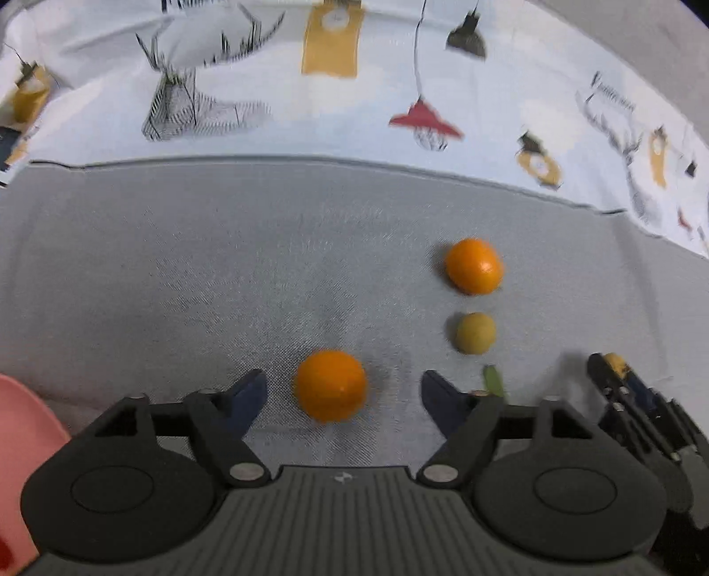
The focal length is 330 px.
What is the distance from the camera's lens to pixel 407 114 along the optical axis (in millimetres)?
289

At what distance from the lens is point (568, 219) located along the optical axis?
0.277 metres

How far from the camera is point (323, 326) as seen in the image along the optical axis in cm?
19.6

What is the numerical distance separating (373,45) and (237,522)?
1.329 ft

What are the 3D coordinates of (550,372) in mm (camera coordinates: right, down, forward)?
(151, 57, 207)

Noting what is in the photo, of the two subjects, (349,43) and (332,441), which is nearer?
(332,441)

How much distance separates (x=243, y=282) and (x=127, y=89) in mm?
273

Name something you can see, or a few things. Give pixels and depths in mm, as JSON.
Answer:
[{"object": "orange", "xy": [330, 384], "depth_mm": 153}]

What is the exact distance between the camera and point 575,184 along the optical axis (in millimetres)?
303

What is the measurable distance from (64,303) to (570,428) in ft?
0.908

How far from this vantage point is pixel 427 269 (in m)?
0.224

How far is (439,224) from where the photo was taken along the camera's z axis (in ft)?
0.797

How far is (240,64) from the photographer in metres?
0.264

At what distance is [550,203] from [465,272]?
16.8 centimetres

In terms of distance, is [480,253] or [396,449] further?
[480,253]

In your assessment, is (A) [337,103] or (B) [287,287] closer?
(B) [287,287]

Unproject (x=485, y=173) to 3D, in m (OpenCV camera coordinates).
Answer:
(0.133, -0.117, 0.280)

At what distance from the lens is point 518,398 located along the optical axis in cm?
19.5
